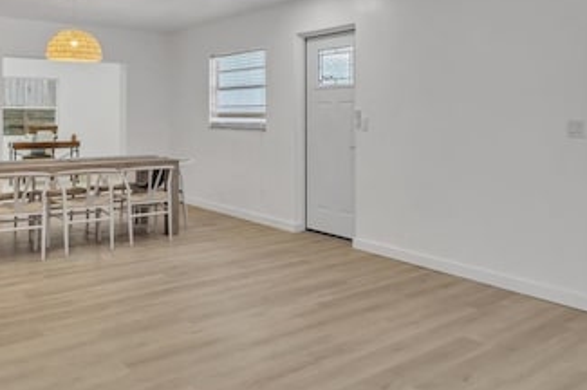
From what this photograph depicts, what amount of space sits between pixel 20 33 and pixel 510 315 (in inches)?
254

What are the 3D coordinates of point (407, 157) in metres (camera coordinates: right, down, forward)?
(0.96, -0.32, 4.66)

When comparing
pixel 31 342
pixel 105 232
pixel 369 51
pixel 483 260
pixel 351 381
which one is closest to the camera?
pixel 351 381

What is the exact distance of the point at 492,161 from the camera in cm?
397

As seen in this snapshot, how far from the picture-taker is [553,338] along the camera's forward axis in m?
3.11

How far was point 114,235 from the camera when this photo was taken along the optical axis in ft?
19.3

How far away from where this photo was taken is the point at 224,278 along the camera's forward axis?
14.3 feet

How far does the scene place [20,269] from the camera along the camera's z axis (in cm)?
468

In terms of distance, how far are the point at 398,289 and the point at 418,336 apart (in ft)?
2.83

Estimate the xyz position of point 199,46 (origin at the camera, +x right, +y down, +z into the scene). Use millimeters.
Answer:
(-1259, -2031, 7504)

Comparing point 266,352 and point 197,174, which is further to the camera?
point 197,174

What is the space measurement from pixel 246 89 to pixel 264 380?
4594 mm

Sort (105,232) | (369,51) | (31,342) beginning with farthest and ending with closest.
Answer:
(105,232) → (369,51) → (31,342)

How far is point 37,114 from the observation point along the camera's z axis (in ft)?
33.9

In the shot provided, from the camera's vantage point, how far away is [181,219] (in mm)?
6610

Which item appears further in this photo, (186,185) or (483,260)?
(186,185)

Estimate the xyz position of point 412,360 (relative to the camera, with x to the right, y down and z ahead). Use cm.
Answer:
(60, 81, 288)

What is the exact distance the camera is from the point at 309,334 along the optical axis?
3234 millimetres

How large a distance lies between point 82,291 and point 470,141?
9.72 ft

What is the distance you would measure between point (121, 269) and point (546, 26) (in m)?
3.63

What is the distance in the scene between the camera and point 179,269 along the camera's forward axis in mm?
4614

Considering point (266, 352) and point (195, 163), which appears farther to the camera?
point (195, 163)

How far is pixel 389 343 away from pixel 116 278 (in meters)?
2.24
